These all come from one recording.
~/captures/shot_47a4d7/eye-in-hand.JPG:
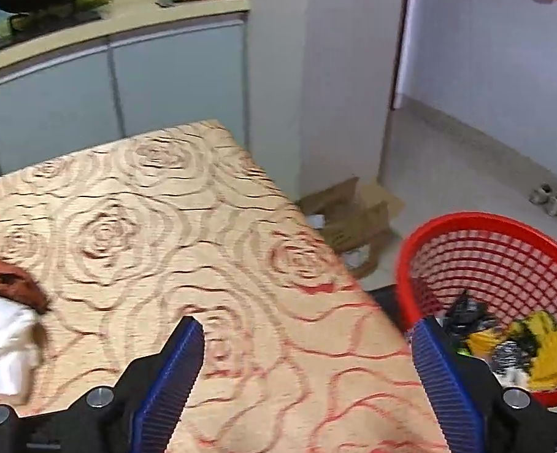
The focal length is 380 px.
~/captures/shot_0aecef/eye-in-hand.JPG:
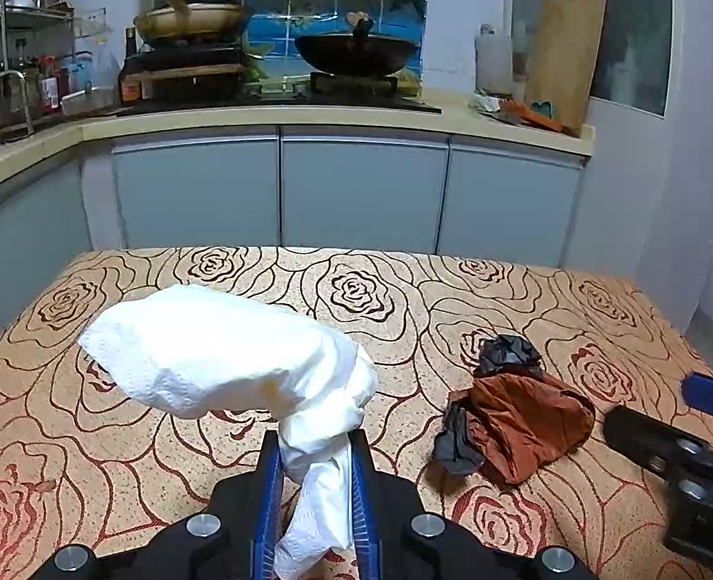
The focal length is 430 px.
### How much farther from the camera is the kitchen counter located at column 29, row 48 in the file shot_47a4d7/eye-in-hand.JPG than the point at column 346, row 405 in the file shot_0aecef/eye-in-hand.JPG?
57.4 centimetres

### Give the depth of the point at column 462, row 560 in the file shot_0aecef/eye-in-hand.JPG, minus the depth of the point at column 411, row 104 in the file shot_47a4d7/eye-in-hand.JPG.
-217.9 centimetres

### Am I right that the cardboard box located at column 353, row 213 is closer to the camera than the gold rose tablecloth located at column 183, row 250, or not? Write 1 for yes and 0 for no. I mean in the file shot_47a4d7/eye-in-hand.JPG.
0

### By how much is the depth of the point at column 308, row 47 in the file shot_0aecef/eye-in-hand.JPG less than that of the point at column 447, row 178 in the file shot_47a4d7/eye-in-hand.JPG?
69.8 centimetres

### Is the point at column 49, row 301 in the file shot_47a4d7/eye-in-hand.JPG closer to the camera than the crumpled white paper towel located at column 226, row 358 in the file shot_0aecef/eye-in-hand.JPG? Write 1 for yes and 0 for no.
0

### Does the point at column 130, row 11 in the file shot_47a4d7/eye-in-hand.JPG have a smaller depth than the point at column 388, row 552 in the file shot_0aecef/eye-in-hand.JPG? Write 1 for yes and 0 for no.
0

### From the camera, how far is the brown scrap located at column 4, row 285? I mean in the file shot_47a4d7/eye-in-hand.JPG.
20.5 centimetres

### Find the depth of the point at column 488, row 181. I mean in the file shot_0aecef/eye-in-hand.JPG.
94.6 centimetres

